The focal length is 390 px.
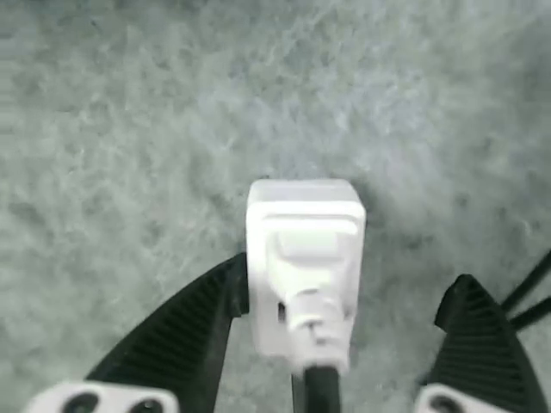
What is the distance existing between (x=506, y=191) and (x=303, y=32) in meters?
0.075

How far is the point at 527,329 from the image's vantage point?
0.138 m

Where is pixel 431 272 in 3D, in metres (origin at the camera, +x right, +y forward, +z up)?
(0.048, 0.125, -0.021)

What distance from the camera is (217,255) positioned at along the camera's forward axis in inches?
4.75

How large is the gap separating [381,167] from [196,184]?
0.053m

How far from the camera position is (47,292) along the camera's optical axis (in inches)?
4.85

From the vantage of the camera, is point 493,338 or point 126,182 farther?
point 126,182

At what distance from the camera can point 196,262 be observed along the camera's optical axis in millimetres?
121

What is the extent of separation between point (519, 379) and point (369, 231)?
0.053 m

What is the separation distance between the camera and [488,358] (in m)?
0.084

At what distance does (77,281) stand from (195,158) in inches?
2.21

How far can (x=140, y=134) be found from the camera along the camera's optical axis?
4.16 inches

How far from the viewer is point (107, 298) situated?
12.5 cm

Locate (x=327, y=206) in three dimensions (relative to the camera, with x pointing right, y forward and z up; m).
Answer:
(0.011, 0.097, 0.000)

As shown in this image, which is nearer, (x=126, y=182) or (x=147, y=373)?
(x=147, y=373)

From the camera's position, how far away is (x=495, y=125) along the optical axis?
10.7 cm

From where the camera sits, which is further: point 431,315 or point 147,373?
point 431,315

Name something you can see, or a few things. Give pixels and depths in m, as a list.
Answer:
- white socket (300, 249): 0.097 m
